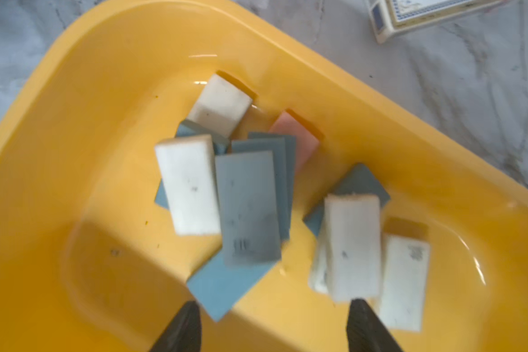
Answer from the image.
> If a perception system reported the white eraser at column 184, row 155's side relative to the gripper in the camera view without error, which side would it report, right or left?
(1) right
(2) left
2
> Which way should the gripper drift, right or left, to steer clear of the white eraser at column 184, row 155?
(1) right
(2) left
1
